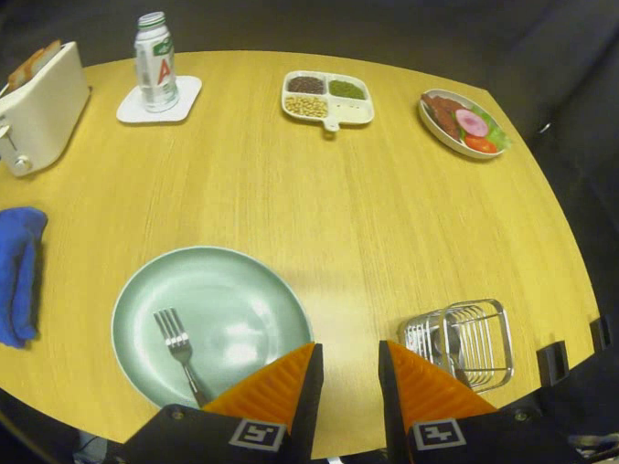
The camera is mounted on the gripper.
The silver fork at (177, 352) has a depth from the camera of twenty-five centimetres.
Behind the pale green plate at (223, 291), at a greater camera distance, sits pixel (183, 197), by six centimetres.
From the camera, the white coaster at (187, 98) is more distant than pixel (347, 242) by seven centimetres.
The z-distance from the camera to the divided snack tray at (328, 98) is forty-seven centimetres.
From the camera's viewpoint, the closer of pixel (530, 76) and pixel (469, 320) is pixel (469, 320).
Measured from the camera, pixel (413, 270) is thirty-five centimetres away.
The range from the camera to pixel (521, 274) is thirty-seven centimetres.
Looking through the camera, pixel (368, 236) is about thirty-six centimetres away.
